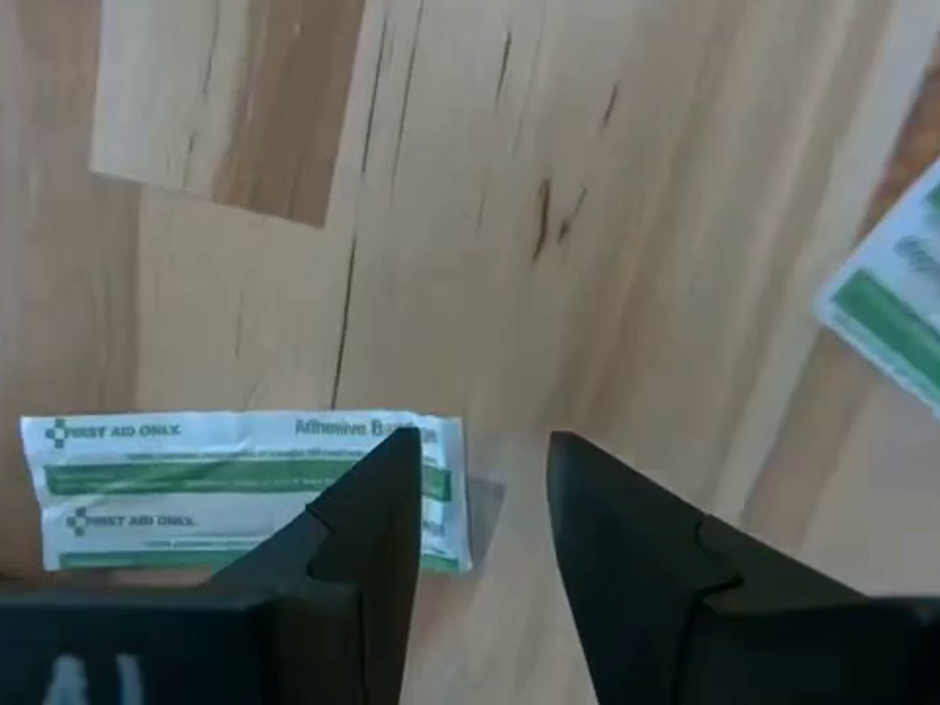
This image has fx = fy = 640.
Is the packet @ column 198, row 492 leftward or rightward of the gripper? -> Left
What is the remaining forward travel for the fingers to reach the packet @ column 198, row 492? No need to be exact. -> 0.02 meters
